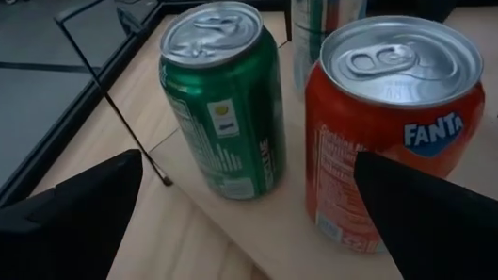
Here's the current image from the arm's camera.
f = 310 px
Starting at the green can at pixel (222,102) and applying the offset to the Fanta can at pixel (393,129) twice, on which side of the Fanta can at pixel (393,129) do you land, left or right? Answer: right
Which horizontal direction in the image must a gripper holding the Fanta can at pixel (393,129) go to deliver it to the green can at pixel (222,102), left or right? Answer: left
